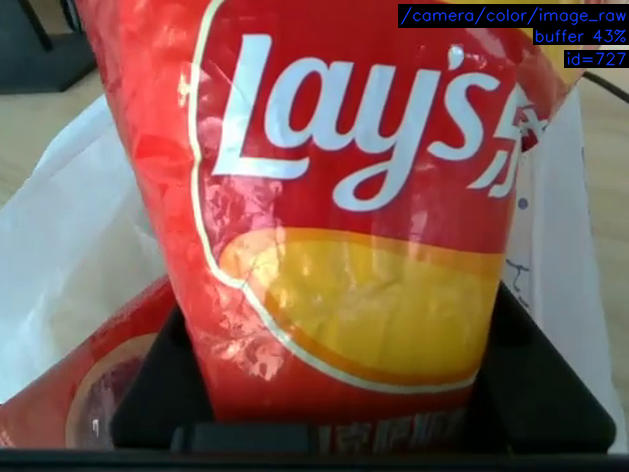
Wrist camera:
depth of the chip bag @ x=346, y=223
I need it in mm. ~60 millimeters
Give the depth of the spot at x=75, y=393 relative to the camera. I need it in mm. ~96 millimeters
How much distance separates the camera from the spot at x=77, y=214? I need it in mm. ~191 millimeters
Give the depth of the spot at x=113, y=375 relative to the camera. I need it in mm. ~98 millimeters
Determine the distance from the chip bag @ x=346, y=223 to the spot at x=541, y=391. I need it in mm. ~44 millimeters
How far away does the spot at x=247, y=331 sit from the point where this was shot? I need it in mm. ~65 millimeters
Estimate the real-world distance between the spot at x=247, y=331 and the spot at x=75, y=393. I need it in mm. ~58 millimeters
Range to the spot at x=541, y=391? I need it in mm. ~71 millimeters
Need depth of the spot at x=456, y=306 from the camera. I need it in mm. ~67 millimeters
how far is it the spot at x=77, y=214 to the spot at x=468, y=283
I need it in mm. ~181 millimeters
